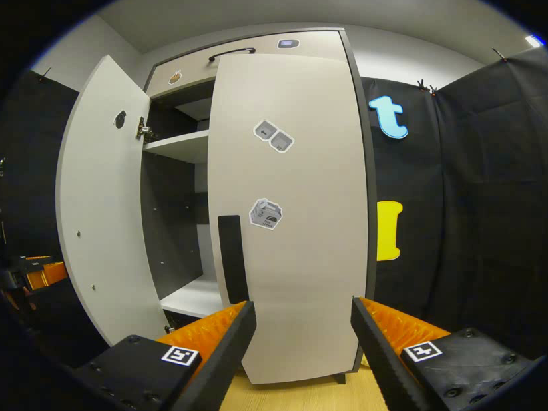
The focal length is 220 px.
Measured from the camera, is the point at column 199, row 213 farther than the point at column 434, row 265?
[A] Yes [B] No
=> B
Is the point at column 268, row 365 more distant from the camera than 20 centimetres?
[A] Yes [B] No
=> A
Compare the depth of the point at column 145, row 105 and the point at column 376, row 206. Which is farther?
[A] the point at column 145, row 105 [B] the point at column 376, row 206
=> A
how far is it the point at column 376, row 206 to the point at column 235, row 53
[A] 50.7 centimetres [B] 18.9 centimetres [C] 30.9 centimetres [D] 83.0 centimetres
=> A
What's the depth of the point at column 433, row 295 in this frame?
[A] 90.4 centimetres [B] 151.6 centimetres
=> A
